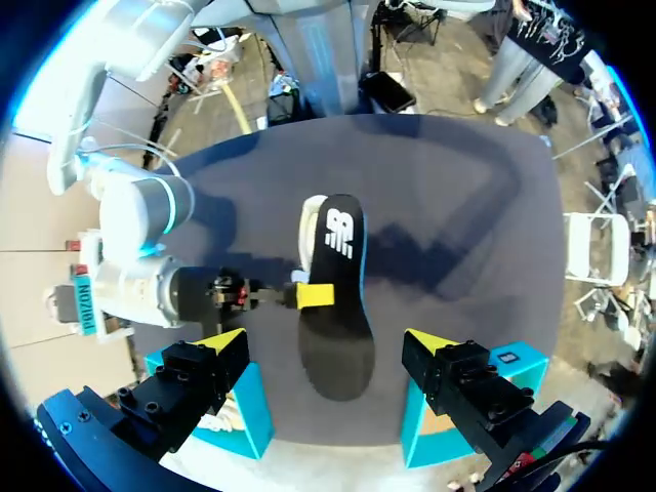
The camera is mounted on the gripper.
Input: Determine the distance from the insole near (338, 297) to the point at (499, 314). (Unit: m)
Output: around 0.495 meters
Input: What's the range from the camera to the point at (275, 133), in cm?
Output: around 51.4 centimeters
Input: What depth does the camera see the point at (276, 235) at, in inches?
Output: around 20.1 inches
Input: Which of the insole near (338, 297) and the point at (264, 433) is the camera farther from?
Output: the point at (264, 433)
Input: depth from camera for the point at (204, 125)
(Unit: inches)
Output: around 56.6 inches
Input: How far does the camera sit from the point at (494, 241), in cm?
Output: around 42.5 centimeters
